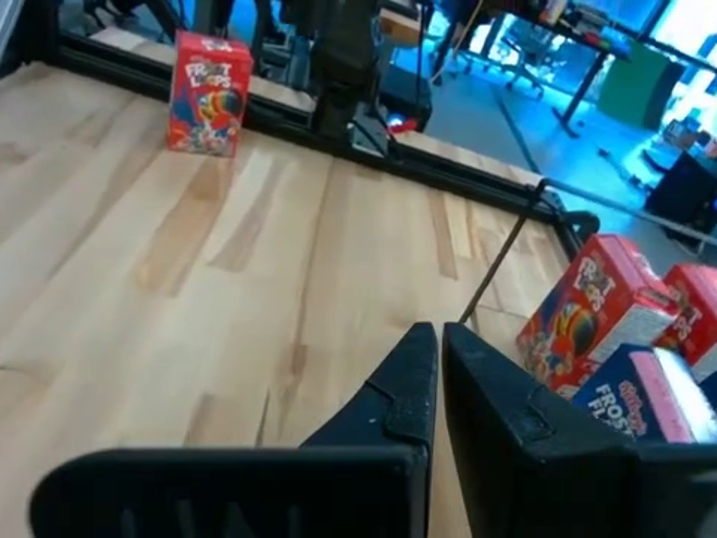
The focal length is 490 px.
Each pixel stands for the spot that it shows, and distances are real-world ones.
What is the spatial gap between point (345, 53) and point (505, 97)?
4.03 m

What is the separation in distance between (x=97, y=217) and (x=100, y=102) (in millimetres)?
224

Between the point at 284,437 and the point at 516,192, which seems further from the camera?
the point at 516,192

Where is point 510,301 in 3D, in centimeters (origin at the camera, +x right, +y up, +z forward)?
(17.3, -3.6, 54.0)

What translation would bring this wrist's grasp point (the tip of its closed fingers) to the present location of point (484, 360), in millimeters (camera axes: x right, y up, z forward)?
(1, 2, -25)

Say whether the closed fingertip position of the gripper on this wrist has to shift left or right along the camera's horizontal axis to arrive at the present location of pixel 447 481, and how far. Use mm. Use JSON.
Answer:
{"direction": "right", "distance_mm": 44}

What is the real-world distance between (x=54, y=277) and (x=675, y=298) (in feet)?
1.55

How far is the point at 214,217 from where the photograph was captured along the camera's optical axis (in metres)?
0.50

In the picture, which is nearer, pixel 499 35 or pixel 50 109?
pixel 50 109

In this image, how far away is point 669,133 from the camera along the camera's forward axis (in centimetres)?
386.4

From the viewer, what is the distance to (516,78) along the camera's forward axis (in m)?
4.26

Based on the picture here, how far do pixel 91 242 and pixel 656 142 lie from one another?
15.262 feet

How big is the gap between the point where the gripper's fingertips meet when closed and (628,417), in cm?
18.0

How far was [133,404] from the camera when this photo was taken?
326 mm

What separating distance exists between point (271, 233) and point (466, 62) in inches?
169.42

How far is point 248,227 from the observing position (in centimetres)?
50.0

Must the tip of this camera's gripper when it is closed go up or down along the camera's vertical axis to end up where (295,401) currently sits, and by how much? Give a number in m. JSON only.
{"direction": "down", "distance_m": 0.079}

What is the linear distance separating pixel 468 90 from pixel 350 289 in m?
3.96

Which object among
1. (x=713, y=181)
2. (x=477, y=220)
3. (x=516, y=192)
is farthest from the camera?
(x=713, y=181)

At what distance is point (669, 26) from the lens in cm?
382.2

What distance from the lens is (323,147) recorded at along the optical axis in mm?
670

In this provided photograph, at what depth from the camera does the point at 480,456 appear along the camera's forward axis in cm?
7.4

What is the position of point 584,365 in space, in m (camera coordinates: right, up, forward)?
(0.162, -0.069, 0.333)

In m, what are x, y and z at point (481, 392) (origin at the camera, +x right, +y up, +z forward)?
(0.019, -0.018, 0.072)

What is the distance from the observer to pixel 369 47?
23.01 inches

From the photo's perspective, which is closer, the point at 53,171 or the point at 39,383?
the point at 39,383

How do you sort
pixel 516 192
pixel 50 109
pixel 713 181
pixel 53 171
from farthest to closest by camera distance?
pixel 713 181 > pixel 516 192 > pixel 50 109 > pixel 53 171
